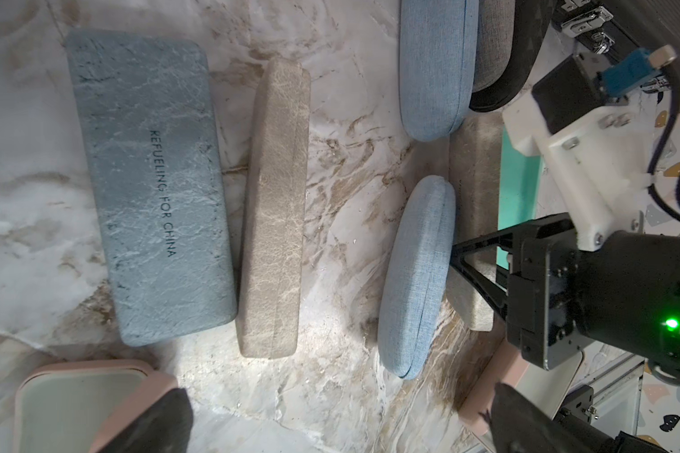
Question: Where along the depth axis is the beige case seen at (273, 211), counting from the camera (cm)? A rough figure will do.
Answer: 17cm.

Question: For a 3.3cm opening, is the light blue fabric case seen at (418, 276) narrow enough? (yes/no)
Answer: No.

Question: distance camera the light blue fabric case seen at (418, 276)
Give it in cm. A rough figure will do.
Answer: 23cm.

Question: Looking at this photo, what's the depth of the grey-blue case seen at (151, 192) (cm)? A rough figure will do.
Answer: 17cm.

